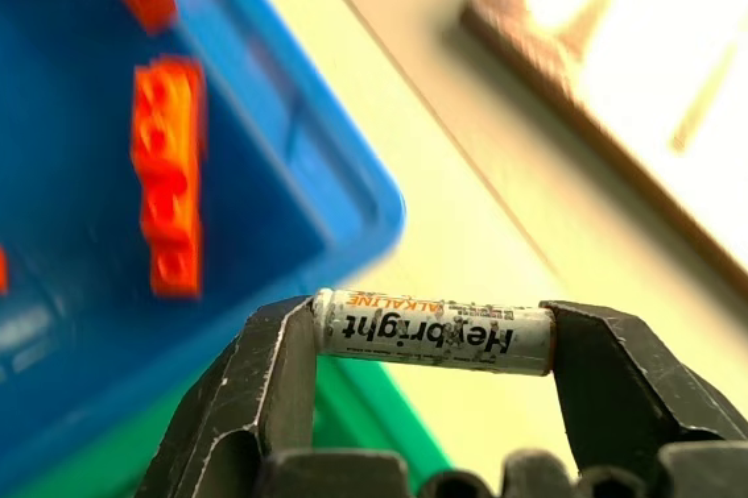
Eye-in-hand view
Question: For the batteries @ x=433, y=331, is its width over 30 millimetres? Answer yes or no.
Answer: no

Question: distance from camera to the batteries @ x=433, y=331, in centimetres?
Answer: 10.2 centimetres

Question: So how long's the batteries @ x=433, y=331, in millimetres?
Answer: 47 millimetres

